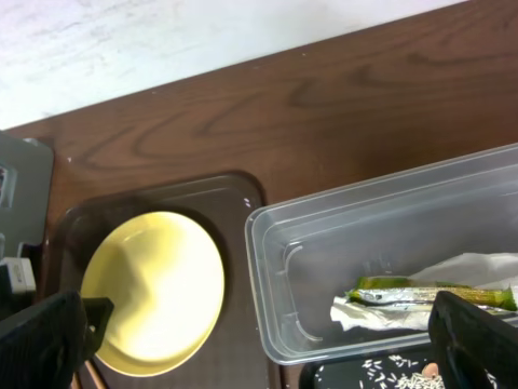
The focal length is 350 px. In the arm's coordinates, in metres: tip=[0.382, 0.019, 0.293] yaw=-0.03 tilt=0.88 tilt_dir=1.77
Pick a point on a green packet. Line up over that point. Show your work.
Green packet: pixel (379, 291)
Spot straight below the gripper: (330, 342)
Error right in the picture ≈ 0.052 m
Error up in the picture ≈ 0.045 m
Picture right, in the arm's axes = (cos(yaw), sin(yaw)) = (cos(-0.03), sin(-0.03)) = (1.000, -0.030)
Picture up, in the arm's axes = (-sin(yaw), cos(yaw)) = (0.030, 1.000)
Move = error right · picture right + error up · picture up = 0.052 · (1.000, -0.030) + 0.045 · (0.030, 1.000) = (0.053, 0.043) m
Target = tip + move = (0.382, 0.019) + (0.053, 0.043) = (0.435, 0.062) m
Distance to move = √(0.053² + 0.043²) = 0.068 m
Lined up before the move (within 0.02 m)? 0.068 ≥ 0.02, so no
